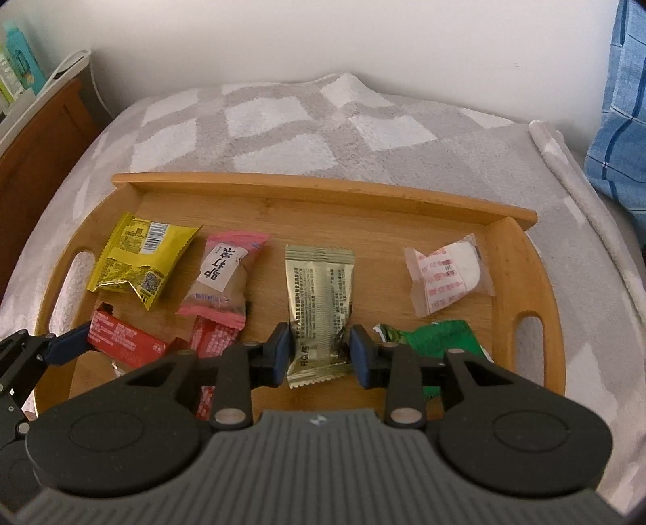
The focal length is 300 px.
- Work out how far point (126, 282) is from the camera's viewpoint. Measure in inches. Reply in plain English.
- Roughly 7.0 inches.
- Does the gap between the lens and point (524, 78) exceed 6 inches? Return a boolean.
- True
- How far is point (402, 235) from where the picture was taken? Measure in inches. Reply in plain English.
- Looks like 7.9 inches.
